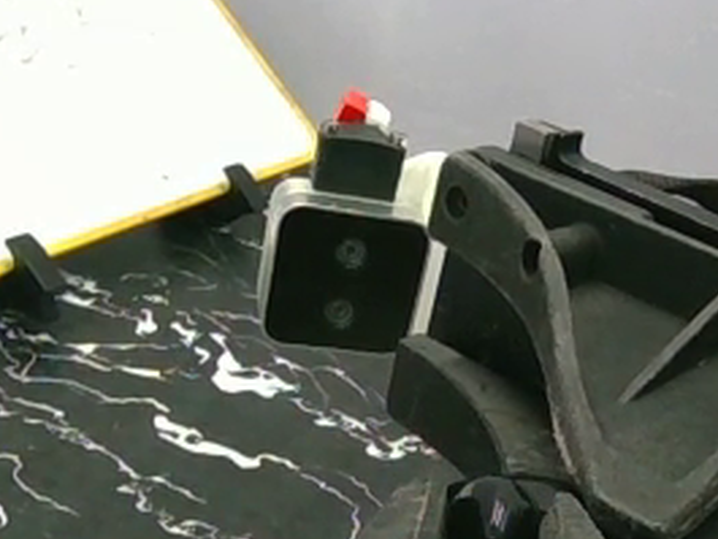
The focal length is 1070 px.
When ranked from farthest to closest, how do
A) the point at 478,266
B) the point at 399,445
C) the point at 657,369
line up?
the point at 399,445
the point at 478,266
the point at 657,369

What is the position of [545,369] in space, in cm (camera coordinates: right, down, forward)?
(3.5, 1.9, 19.4)

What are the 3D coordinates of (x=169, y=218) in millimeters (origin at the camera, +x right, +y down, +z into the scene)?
(-107, -28, 638)

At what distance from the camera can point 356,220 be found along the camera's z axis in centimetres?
28.7

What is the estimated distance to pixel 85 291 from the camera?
556 millimetres

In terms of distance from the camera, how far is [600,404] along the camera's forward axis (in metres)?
0.181

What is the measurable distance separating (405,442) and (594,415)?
313 mm

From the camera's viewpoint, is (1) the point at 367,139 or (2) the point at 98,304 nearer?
(1) the point at 367,139

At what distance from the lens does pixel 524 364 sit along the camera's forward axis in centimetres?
25.0

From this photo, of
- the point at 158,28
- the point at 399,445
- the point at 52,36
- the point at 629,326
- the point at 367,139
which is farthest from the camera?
the point at 158,28

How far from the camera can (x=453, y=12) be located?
69.8 centimetres

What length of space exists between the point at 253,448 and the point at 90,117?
22.2 cm

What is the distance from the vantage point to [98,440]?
1.499 feet

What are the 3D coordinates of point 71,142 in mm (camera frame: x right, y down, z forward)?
(-144, -63, 576)

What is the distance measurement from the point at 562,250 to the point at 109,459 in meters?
0.280

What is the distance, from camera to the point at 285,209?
284mm

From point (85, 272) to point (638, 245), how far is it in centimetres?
39.9

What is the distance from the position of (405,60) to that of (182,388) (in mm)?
318

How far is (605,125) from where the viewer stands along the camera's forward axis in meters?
0.675

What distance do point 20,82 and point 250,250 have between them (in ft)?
0.474

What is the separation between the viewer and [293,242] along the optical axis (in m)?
0.287

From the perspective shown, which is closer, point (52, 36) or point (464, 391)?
point (464, 391)
